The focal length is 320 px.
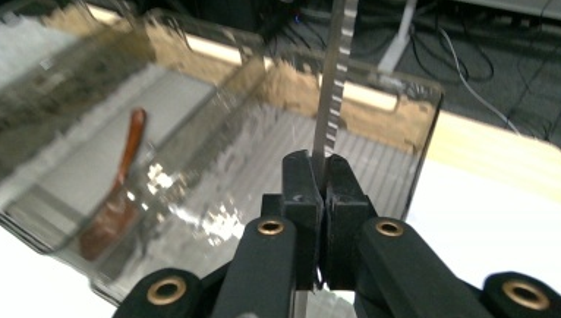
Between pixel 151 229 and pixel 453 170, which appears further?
pixel 453 170

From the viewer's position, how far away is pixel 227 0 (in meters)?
1.343

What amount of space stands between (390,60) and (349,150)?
1263 mm

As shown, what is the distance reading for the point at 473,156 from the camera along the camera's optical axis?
1.083ft

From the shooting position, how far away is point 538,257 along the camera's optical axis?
0.252 meters

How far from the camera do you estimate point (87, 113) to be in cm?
34.4

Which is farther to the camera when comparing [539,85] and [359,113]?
[539,85]

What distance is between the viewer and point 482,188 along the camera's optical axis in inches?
11.49

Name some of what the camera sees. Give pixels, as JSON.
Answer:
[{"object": "blade", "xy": [336, 65]}]

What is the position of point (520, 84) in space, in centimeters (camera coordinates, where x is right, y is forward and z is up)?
(99.7, 130.8, 31.0)

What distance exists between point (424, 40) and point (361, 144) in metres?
1.445

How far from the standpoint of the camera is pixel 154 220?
273 mm

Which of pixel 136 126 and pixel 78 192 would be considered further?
pixel 136 126

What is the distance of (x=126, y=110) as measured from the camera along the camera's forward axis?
377mm

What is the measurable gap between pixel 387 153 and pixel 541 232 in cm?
13.9

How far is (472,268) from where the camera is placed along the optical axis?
9.87 inches

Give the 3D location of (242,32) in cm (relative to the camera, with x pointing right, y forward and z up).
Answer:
(-4.0, 33.1, 13.3)

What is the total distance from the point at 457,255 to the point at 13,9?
0.569m
